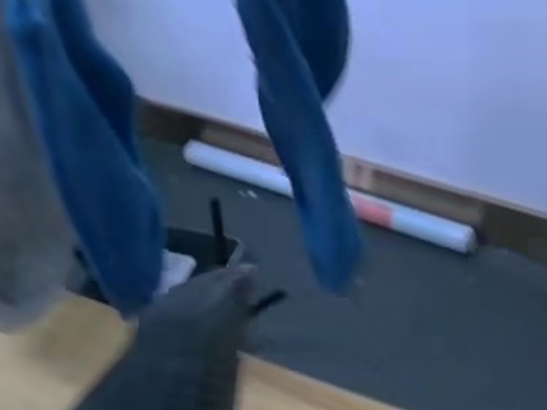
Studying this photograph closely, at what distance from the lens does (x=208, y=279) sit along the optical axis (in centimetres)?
9.3

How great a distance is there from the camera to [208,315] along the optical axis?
83mm

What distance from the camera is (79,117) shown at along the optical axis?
328mm

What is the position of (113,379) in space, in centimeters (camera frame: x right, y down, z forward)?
(-1.6, 1.8, 7.6)

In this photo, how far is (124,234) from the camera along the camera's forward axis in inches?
14.42

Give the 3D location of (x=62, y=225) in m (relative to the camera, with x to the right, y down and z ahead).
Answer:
(-0.105, 0.011, 0.381)

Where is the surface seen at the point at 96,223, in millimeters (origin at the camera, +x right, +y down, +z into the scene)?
(-81, 9, 350)

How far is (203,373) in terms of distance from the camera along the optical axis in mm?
73

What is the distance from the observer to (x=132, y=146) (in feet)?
1.216

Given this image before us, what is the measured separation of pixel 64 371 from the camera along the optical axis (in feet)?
1.224

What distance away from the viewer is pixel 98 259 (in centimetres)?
36.0

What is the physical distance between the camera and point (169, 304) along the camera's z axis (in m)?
0.087
